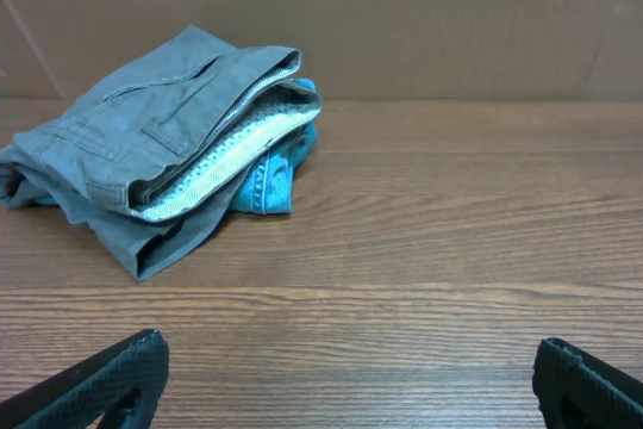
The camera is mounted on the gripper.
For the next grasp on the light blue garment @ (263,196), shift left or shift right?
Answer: Left
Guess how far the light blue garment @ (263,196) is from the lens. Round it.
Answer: Approximately 36cm
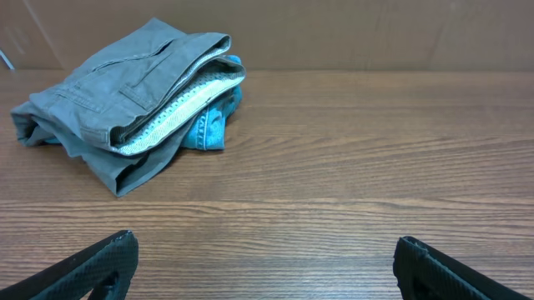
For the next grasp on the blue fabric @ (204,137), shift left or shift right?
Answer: Left
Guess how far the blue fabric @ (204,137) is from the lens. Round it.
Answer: Approximately 36cm
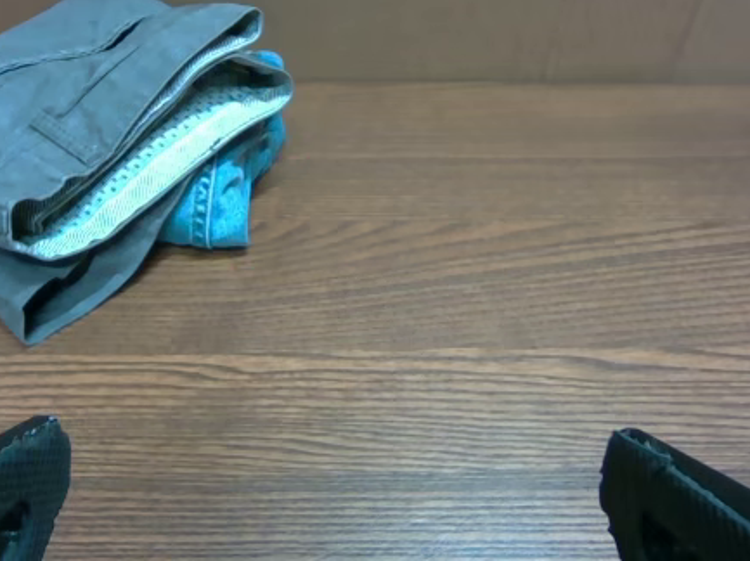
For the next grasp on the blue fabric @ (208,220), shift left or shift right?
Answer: Left
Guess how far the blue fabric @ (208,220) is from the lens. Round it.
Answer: Approximately 36cm
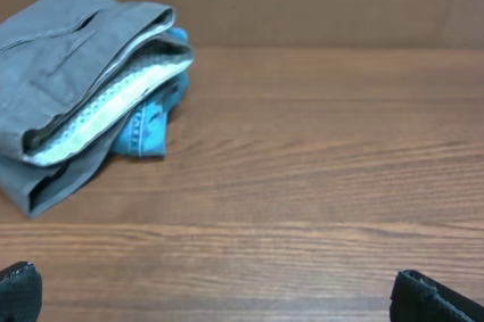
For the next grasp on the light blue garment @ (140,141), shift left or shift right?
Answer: Left
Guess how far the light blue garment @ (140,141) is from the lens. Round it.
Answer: Approximately 38cm
